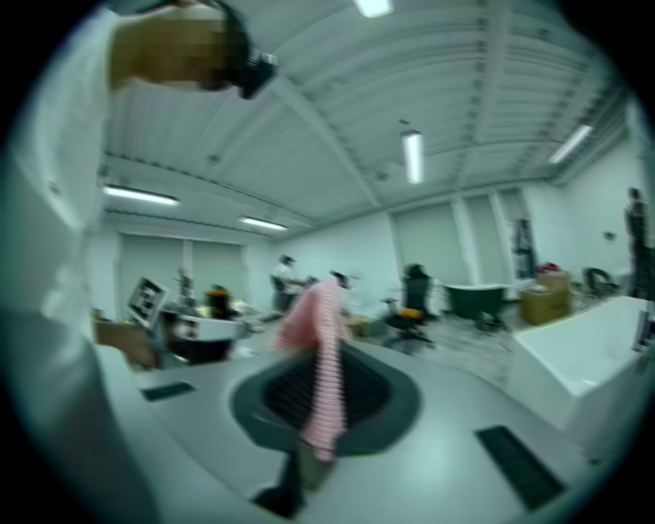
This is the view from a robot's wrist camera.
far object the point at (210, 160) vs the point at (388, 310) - the point at (388, 310)
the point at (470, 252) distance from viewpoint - 269 centimeters
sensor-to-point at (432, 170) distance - 245 centimeters
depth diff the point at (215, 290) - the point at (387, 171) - 113 centimeters
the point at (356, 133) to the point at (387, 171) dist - 71 centimeters
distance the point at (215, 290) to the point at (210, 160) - 286 centimeters
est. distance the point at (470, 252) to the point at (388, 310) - 226 centimeters
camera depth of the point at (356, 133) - 165 centimeters
